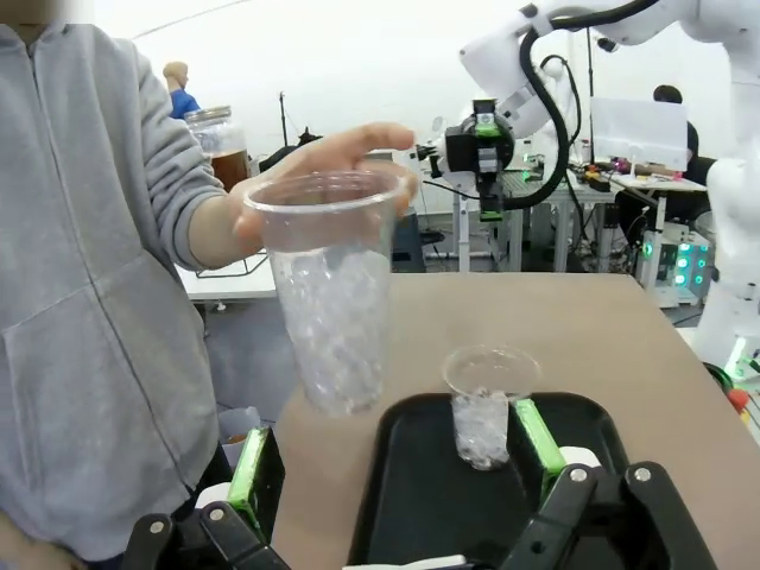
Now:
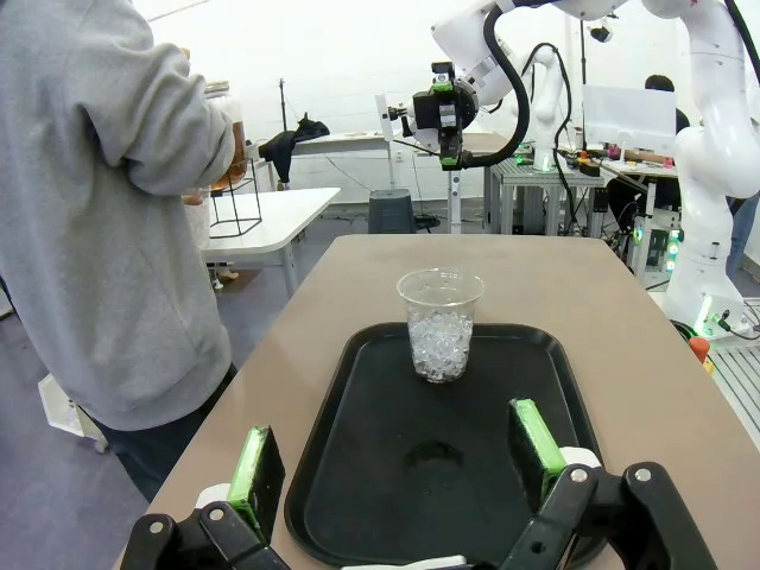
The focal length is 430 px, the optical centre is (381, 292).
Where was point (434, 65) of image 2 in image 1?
[474, 103]
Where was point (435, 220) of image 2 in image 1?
[439, 235]
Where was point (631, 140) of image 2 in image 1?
[641, 154]
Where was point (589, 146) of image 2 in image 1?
[597, 159]
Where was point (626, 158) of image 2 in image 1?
[636, 172]
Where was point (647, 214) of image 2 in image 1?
[658, 229]
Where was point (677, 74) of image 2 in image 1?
[685, 84]
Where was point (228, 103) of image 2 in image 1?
[230, 130]
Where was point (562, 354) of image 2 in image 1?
[613, 429]
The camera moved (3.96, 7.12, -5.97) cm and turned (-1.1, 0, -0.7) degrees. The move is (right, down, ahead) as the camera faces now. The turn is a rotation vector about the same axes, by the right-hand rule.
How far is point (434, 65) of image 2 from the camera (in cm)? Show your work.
Match in image 1: (474, 103)
Lens distortion: too large to triangulate
Estimated depth ≈ 50.5 cm
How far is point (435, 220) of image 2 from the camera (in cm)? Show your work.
Match in image 1: (439, 235)
Lens distortion: small
With the camera's turn undone = (439, 235) rotated by (1.1, 0, 0.7) degrees = (440, 227)
Disparity in y = 227 - 220 = 7 px, too small to triangulate
Estimated depth ≈ 371.4 cm
